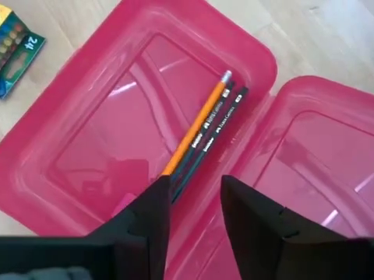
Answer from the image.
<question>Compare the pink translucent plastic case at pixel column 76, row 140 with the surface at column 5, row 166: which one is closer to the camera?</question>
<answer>The surface at column 5, row 166.</answer>
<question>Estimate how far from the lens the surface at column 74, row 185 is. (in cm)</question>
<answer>20.7 cm.</answer>
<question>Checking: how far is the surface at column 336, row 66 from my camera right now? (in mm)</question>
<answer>265 mm.</answer>
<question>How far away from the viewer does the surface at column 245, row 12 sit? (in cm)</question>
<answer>26.5 cm.</answer>
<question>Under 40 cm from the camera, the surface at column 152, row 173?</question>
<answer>Yep.</answer>
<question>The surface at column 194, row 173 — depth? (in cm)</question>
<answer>21.3 cm.</answer>
